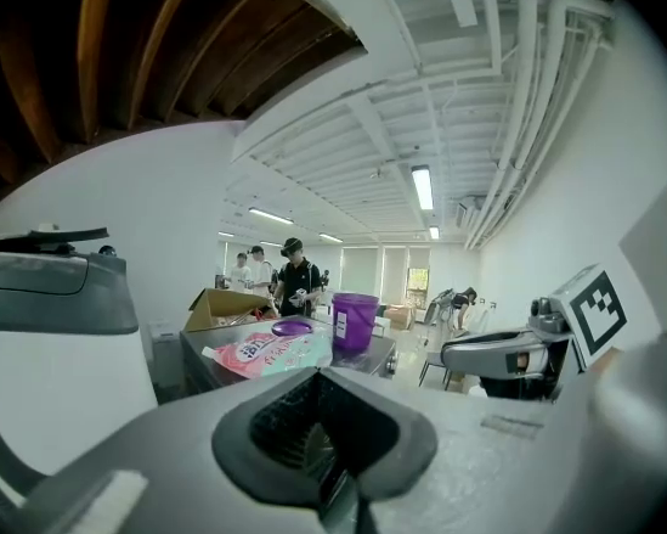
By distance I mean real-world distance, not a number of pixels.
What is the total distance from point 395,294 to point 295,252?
347.8cm

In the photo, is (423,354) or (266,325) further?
(423,354)

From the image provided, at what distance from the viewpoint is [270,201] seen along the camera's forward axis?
3.663m

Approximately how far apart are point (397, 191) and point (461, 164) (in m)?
1.130

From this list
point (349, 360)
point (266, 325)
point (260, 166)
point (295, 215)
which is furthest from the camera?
point (295, 215)

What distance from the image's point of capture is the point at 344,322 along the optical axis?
22.14 inches

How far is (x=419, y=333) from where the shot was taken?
4.276 metres

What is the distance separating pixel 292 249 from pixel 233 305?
0.869 metres

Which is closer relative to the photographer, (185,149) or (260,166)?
(185,149)

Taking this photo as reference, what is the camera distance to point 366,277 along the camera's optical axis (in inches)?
183.31

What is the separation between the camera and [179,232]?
3.630 ft

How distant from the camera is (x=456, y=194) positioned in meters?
2.673

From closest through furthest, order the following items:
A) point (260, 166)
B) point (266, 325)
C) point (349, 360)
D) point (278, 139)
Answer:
point (349, 360)
point (266, 325)
point (278, 139)
point (260, 166)

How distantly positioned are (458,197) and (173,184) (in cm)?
376.5

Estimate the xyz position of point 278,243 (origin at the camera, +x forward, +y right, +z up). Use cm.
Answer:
(470.8, -144.0, 62.4)

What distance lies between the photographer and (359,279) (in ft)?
15.413

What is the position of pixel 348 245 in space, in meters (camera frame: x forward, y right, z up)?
(4.881, 0.391, 0.583)

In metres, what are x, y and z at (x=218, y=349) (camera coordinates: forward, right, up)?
(0.366, -0.276, -0.199)

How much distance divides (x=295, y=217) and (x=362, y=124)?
10.495 feet

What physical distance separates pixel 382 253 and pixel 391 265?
39.9 cm

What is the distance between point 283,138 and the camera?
181.0 centimetres

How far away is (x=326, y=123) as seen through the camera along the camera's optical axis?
160.8cm

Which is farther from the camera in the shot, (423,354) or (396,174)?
(423,354)
